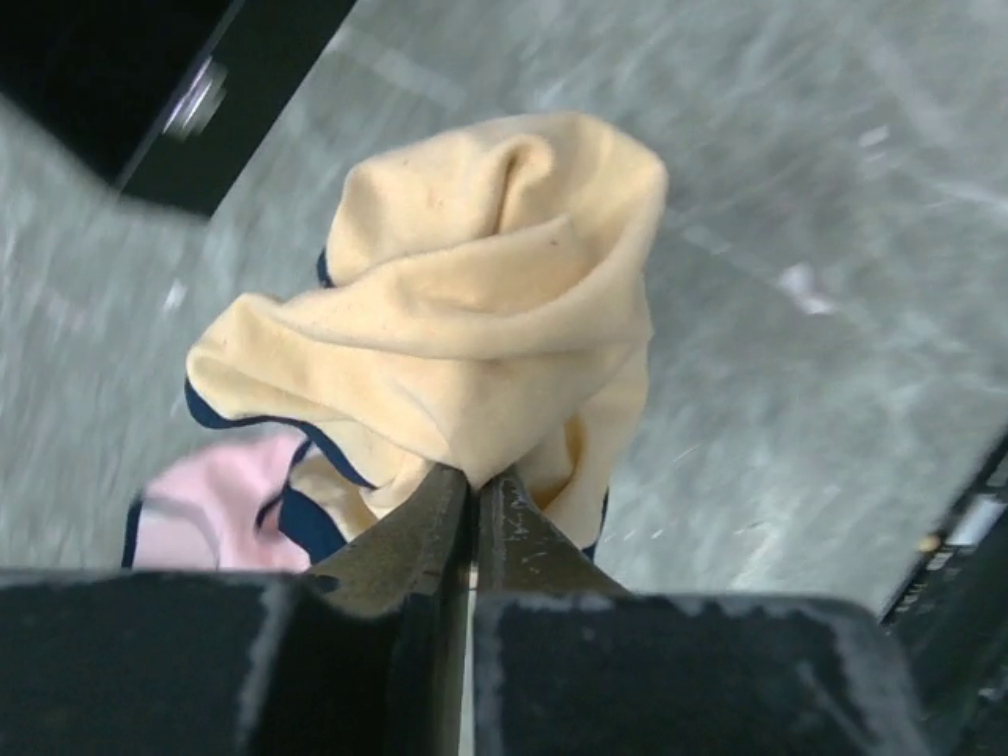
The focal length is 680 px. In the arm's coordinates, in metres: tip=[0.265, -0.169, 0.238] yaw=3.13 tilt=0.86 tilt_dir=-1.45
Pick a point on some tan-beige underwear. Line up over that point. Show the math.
Tan-beige underwear: at (473, 300)
Going straight down, the gripper lands at: (565, 397)
Gap right in the picture ≈ 0.003 m
Gap up in the picture ≈ 0.033 m
Picture right, in the arm's axes = (cos(yaw), sin(yaw)) = (cos(3.13), sin(3.13)) = (-1.000, 0.012)
Picture up, in the arm's axes = (-sin(yaw), cos(yaw)) = (-0.012, -1.000)
Move = gap right * picture right + gap up * picture up = 0.003 * (-1.000, 0.012) + 0.033 * (-0.012, -1.000) = (-0.003, -0.033) m
New position = tip + move = (0.265, -0.169) + (-0.003, -0.033) = (0.262, -0.202) m
Length of the move = sqrt((-0.003)^2 + (-0.033)^2) = 0.033 m
Lined up before the move (within 0.02 m)? 0.033 >= 0.02, so no
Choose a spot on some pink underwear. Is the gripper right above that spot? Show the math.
Pink underwear: at (216, 503)
Going straight down, the gripper lands at: (565, 397)
Gap right in the picture ≈ -0.207 m
Gap up in the picture ≈ -0.066 m
Picture right, in the arm's axes = (cos(yaw), sin(yaw)) = (cos(3.13), sin(3.13)) = (-1.000, 0.012)
Picture up, in the arm's axes = (-sin(yaw), cos(yaw)) = (-0.012, -1.000)
Move = gap right * picture right + gap up * picture up = -0.207 * (-1.000, 0.012) + (-0.066) * (-0.012, -1.000) = (0.208, 0.064) m
New position = tip + move = (0.265, -0.169) + (0.208, 0.064) = (0.473, -0.105) m
Length of the move = sqrt(0.208^2 + 0.064^2) = 0.218 m
Lined up (within 0.02 m)? 0.218 >= 0.02, so no
